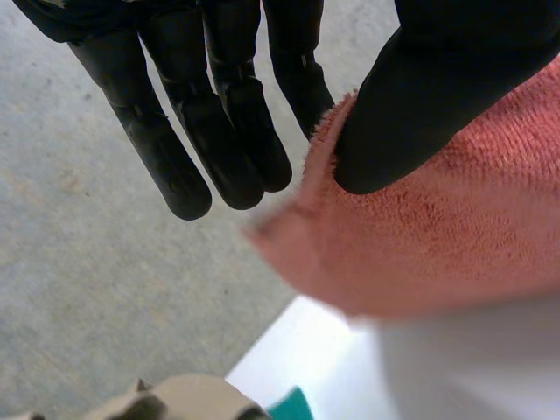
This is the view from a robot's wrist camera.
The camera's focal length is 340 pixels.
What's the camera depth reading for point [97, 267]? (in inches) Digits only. 21.5
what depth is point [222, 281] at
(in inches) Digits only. 23.3
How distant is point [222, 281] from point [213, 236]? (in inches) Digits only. 3.1
